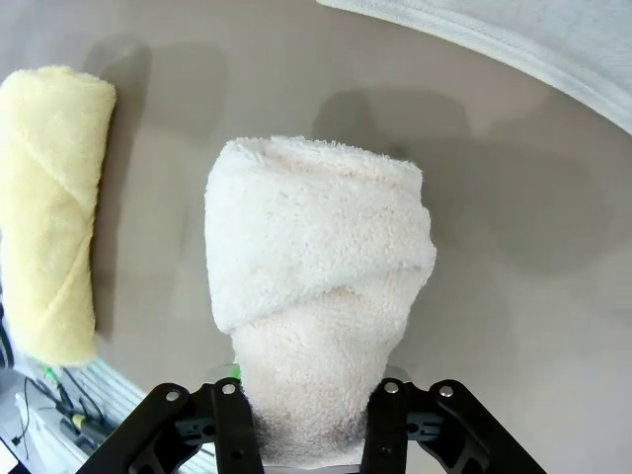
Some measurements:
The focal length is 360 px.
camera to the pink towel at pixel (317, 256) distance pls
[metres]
0.089
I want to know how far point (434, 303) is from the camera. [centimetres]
17.2
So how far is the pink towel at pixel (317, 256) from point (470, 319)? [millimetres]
117
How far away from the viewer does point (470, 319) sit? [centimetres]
16.8
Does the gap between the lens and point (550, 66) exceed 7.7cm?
yep
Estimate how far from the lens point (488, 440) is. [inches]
2.9
